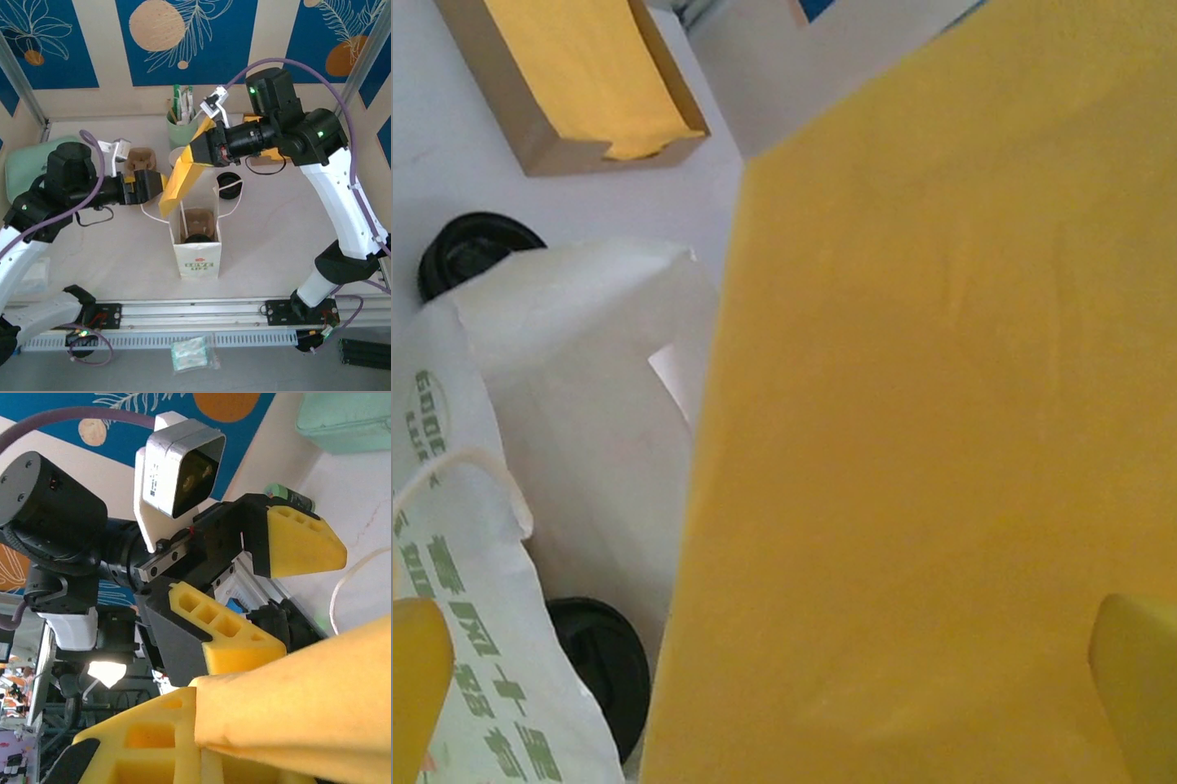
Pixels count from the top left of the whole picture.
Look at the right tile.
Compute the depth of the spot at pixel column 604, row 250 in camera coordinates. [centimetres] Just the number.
23.2

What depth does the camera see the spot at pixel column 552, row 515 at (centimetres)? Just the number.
37.9

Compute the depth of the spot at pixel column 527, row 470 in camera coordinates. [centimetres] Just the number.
38.0

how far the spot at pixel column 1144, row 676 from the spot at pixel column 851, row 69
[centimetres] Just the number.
82.0

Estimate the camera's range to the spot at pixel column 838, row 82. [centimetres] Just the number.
79.4

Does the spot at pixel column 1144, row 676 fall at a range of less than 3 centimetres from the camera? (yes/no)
no

